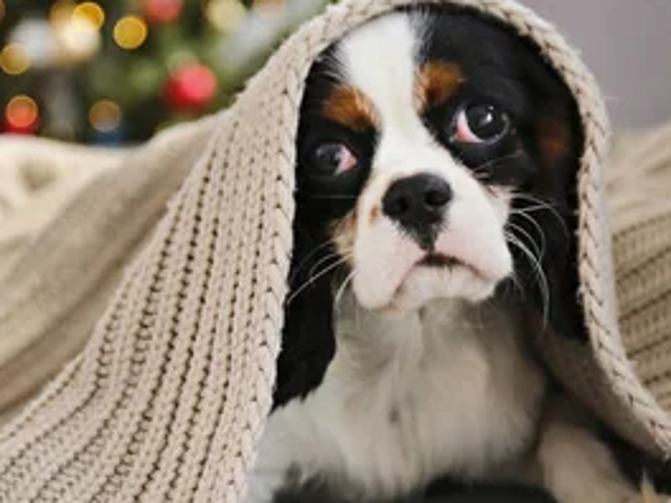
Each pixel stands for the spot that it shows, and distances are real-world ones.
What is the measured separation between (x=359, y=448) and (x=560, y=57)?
34 cm

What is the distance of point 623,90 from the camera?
1.91 m

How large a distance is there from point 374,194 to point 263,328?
14cm

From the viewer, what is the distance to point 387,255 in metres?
1.11

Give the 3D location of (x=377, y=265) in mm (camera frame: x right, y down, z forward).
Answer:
(29, 10, 1121)

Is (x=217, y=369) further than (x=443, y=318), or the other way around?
(x=443, y=318)

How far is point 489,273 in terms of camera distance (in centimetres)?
114

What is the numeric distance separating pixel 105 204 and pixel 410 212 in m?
0.39

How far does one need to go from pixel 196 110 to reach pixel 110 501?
217 centimetres

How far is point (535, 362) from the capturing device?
53.2 inches

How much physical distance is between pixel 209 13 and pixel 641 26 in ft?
5.45

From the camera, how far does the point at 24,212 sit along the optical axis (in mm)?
1613

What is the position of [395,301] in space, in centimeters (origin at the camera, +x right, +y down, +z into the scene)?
(4, 4, 115)

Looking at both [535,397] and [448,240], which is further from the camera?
[535,397]

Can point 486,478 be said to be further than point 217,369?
Yes

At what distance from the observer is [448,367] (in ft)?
4.27

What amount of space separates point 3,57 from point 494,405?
86.8 inches

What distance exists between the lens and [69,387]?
1.19 m

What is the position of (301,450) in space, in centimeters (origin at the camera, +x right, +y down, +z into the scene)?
(-3, 16, 126)

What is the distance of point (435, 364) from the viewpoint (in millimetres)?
1299

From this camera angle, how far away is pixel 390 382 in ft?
4.24
